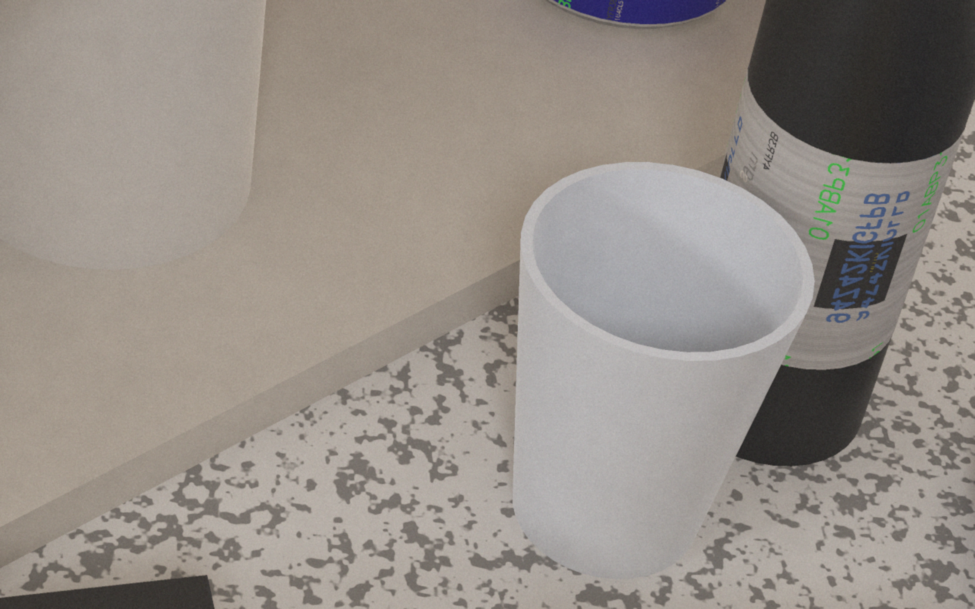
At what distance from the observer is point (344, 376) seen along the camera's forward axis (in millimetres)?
661

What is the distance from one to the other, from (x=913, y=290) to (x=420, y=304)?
0.553 ft

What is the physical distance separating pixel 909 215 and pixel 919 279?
0.13 metres

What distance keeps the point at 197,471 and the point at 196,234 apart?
7.7cm

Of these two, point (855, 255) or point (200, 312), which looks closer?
point (855, 255)

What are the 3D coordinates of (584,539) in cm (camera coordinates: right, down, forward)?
(2.6, 6.3, 61.2)

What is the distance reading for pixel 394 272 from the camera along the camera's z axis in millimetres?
680

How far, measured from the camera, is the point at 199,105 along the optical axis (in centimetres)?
63.6

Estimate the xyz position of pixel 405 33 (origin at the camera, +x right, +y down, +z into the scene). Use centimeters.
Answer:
(-2.8, -9.2, 77.0)

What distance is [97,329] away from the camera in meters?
0.65

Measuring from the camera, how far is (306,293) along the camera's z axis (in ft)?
2.19

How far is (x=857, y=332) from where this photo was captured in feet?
2.07

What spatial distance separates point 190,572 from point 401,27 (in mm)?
241

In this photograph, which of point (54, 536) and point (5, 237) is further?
point (5, 237)

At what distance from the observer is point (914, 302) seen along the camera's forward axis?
2.386ft

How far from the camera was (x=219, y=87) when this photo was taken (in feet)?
2.10

